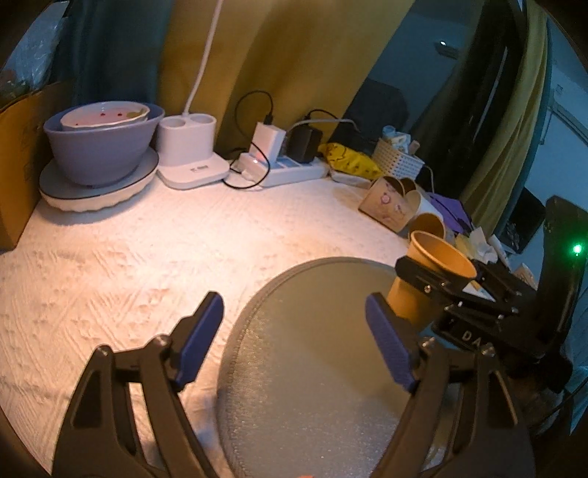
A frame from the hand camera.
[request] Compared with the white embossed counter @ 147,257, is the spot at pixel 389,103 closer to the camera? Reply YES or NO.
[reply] NO
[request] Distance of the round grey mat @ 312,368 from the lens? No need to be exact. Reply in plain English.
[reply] It's 15 centimeters away.
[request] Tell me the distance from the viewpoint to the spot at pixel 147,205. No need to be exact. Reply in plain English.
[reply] About 22 centimeters from the camera.
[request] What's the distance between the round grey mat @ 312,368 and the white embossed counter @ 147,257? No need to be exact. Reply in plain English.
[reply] Just about 17 centimeters.
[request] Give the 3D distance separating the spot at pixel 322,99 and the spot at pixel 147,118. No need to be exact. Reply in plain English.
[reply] It's about 29 centimeters.
